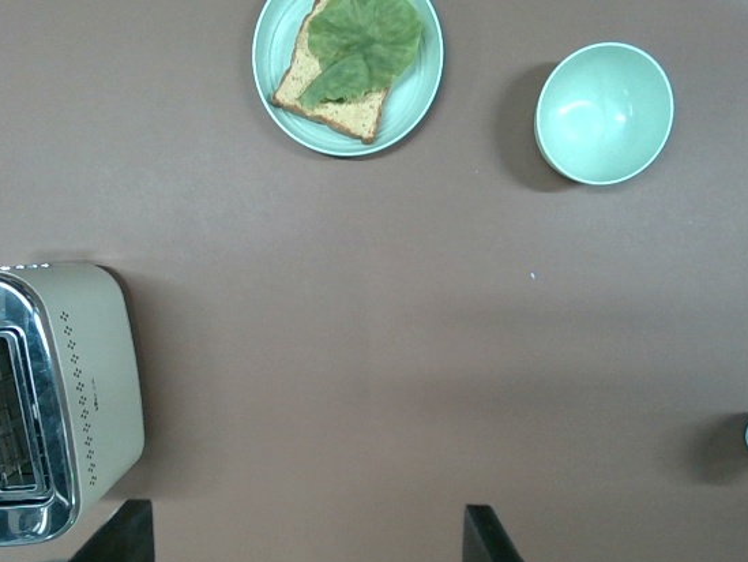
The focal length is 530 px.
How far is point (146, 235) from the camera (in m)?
0.600
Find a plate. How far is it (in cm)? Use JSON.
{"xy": [409, 101], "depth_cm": 56.1}
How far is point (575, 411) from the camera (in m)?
0.622
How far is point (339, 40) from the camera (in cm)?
53.6
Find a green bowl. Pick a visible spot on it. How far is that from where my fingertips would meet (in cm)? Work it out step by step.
Where the fingertips would meet: pixel (309, 533), depth ≈ 16.4 cm
Green bowl: pixel (605, 102), depth ≈ 55.2 cm
Ahead = object depth - fingertip depth = 55.2 - 16.4 = 38.8 cm
Right of the fingertips ≈ 28.8 cm
Down from the fingertips ≈ -30.5 cm
Distance = √(ahead² + right² + down²) = √(38.8² + 28.8² + (-30.5)²) = 57.1 cm
